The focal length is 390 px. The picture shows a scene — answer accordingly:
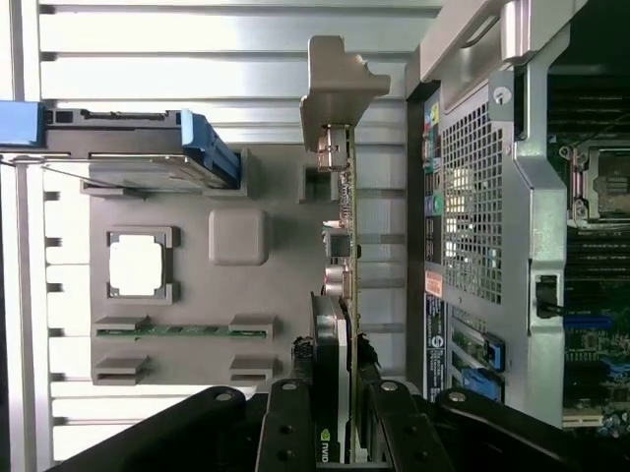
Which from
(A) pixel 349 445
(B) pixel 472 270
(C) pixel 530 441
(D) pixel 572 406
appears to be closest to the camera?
(C) pixel 530 441

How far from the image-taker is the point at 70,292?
34.0 centimetres

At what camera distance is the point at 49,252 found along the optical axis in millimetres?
339

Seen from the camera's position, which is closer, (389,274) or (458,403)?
(458,403)

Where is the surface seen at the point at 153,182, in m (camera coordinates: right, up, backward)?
(-0.111, 0.040, -0.265)

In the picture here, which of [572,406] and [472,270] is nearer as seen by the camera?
[472,270]

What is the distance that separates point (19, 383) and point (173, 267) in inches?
6.92

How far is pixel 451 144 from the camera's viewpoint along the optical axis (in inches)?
10.63

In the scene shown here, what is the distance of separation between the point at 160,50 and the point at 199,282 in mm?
206

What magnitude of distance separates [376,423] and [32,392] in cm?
37.7

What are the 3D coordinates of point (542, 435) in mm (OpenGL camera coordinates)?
(50, -43, -84)

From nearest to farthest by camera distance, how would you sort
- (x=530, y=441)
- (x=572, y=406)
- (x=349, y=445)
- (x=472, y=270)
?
(x=530, y=441) → (x=349, y=445) → (x=472, y=270) → (x=572, y=406)

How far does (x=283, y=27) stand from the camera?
1.101ft

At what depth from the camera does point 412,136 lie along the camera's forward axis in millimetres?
325

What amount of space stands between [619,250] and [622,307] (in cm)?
5.0

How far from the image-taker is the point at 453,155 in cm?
26.7

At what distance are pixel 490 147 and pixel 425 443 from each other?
0.603 ft

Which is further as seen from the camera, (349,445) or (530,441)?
(349,445)

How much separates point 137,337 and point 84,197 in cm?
13.4

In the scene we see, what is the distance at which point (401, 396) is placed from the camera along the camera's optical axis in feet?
0.332

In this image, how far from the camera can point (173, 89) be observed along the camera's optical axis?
1.105 feet

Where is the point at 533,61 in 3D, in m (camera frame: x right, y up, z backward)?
(0.107, 0.088, -0.187)

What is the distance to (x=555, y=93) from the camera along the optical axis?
0.322m
